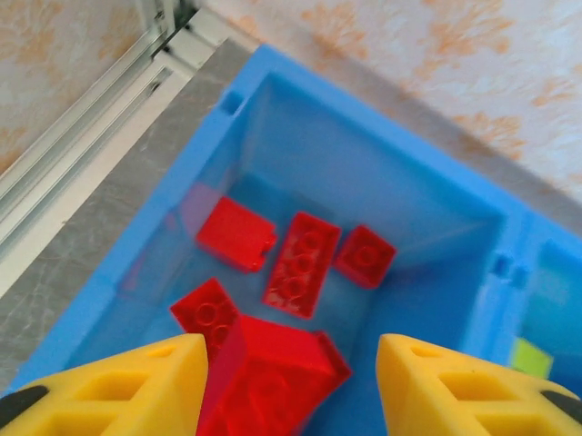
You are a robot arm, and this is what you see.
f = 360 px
move needed by the fingertips to reach the small lime green brick, gripper frame
A rough figure will do.
0.16 m to the right, 0.12 m down, 0.10 m forward.
